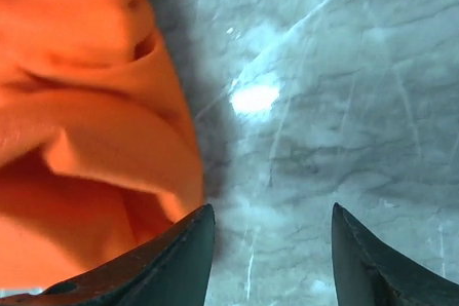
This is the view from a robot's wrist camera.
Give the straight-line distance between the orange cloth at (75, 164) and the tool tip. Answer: approx. 6.8 centimeters
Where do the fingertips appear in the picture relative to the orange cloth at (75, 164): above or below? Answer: below
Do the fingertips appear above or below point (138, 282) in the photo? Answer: above
